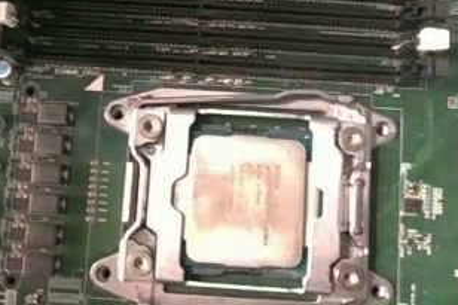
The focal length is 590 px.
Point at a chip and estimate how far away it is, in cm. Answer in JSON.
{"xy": [241, 204], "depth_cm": 19.8}
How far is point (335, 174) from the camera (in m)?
0.200
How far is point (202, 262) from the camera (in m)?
0.196
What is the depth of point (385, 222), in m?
0.205
